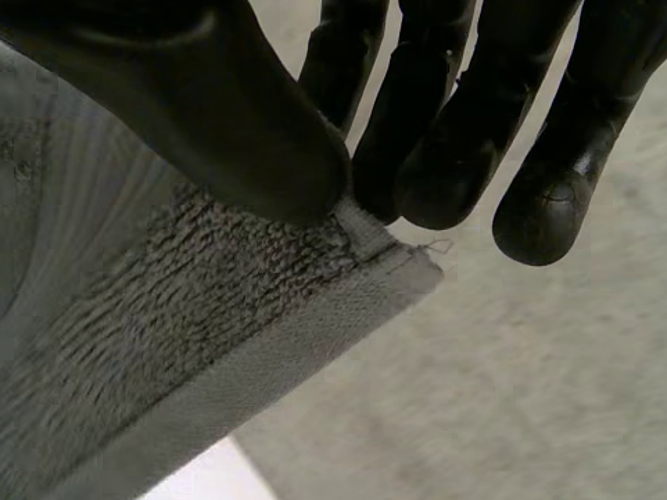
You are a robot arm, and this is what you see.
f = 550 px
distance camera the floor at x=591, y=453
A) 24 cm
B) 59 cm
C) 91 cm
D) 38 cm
B
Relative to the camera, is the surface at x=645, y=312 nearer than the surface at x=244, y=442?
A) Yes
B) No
A
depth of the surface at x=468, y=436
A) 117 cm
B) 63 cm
B
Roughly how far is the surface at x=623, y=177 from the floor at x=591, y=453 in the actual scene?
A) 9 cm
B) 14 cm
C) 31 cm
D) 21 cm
C
